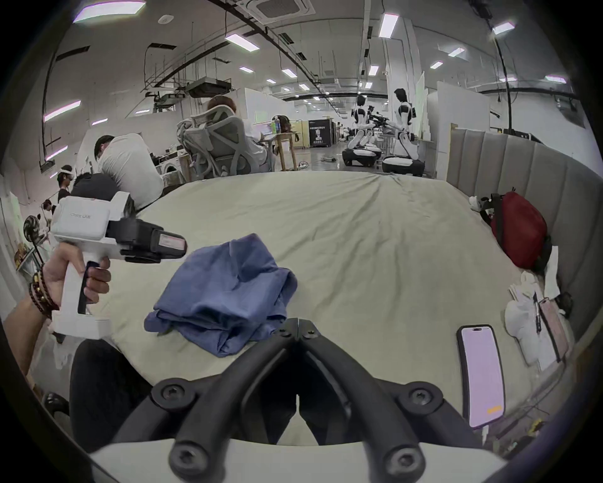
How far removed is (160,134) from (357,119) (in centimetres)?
651.3

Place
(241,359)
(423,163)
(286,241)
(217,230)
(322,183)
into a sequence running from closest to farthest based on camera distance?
(241,359), (286,241), (217,230), (322,183), (423,163)

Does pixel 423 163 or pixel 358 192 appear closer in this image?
pixel 358 192

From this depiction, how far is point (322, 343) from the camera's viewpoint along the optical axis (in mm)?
78

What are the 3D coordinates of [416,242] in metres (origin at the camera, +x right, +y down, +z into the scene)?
(0.276, 0.001, 0.374)

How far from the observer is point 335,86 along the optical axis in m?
5.385

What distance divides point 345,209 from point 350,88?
7.923m

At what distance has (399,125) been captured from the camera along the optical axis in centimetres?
209.1

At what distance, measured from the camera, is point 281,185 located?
81.6 centimetres

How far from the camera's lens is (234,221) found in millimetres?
533

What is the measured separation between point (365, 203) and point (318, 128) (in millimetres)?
7047

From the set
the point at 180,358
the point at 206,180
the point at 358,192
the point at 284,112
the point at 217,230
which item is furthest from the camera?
the point at 284,112

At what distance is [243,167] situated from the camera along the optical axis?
4.393 ft

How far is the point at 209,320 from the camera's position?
0.693ft

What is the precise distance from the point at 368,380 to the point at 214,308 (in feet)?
0.687

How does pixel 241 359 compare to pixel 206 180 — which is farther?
pixel 206 180

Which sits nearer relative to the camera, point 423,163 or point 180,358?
point 180,358

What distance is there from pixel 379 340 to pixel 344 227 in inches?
11.94

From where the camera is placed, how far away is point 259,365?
0.205 feet

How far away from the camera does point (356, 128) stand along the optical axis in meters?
3.108

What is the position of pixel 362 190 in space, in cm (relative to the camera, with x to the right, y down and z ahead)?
(25.2, -21.5, 69.9)

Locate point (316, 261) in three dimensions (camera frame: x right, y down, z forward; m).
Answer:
(0.030, 0.039, 0.350)

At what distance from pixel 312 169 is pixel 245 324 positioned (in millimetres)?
3652
